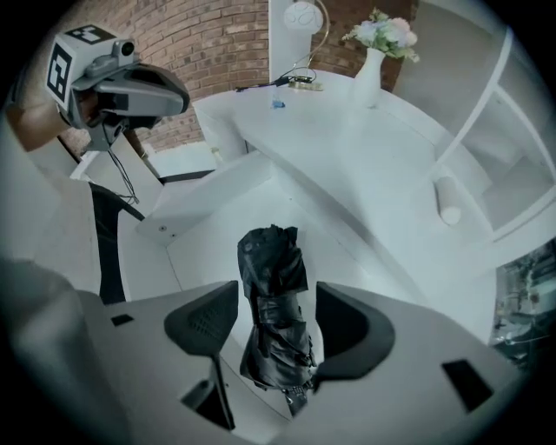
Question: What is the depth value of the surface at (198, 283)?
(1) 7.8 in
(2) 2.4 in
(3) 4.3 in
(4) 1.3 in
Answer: 1

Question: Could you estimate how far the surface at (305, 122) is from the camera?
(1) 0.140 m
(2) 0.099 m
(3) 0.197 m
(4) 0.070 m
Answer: 3

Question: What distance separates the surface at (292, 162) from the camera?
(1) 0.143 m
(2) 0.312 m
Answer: 1

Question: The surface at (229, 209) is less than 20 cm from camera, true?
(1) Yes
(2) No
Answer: 2

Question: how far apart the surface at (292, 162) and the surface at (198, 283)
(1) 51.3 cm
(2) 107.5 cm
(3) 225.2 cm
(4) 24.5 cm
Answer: 4

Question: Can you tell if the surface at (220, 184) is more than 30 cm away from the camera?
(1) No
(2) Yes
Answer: 1

